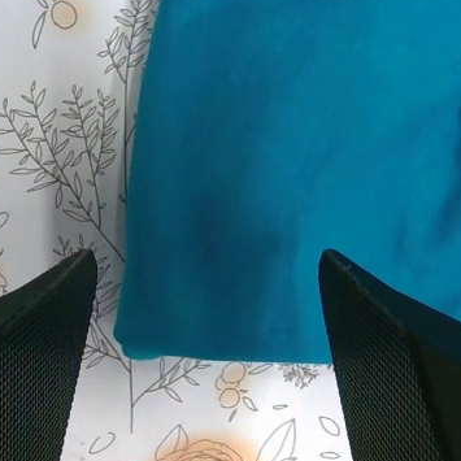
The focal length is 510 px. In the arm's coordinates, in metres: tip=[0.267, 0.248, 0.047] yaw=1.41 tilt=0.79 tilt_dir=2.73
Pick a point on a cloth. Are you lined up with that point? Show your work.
Cloth: pixel (385, 78)
Spot straight below the gripper: (194, 249)
Offset right in the image ≈ 0.064 m
Offset up in the image ≈ 0.056 m
Image right, in the arm's axes = (cos(yaw), sin(yaw)) = (cos(1.41), sin(1.41)) = (0.160, 0.987)
Image up, in the arm's axes = (-sin(yaw), cos(yaw)) = (-0.987, 0.160)
Move = offset right × image right + offset up × image up = 0.064 × (0.160, 0.987) + 0.056 × (-0.987, 0.160) = (-0.045, 0.072) m
New position = tip + move = (0.267, 0.248) + (-0.045, 0.072) = (0.222, 0.320) m
Length of the move = √((-0.045)² + 0.072²) = 0.085 m
Lined up (within 0.02 m)? 0.085 ≥ 0.02, so no
